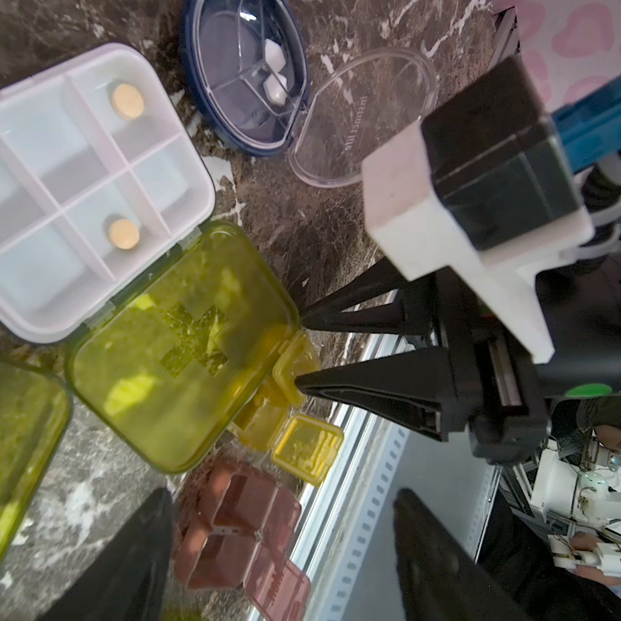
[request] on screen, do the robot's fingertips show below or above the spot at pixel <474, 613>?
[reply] Above
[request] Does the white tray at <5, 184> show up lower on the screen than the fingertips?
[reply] No
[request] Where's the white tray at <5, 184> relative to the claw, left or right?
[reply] Left
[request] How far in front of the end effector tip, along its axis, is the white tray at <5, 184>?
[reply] ~4.7 cm
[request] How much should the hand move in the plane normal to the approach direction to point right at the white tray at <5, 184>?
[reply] 8.3 cm left, then 7.2 cm up
